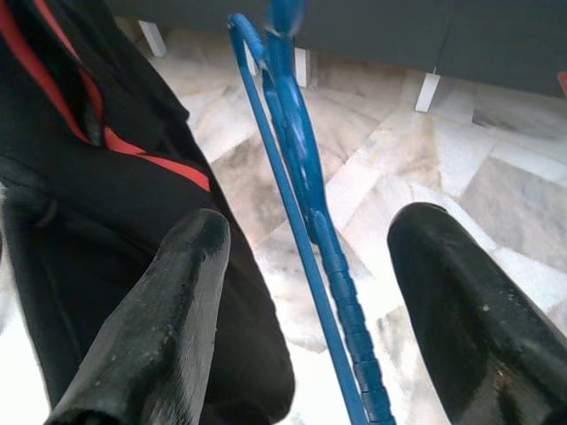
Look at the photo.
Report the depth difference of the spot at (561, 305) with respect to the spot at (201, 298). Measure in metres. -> 0.711
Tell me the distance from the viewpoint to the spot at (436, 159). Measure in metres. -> 0.979
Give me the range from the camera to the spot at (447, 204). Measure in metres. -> 0.914
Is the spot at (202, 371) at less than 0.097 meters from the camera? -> yes
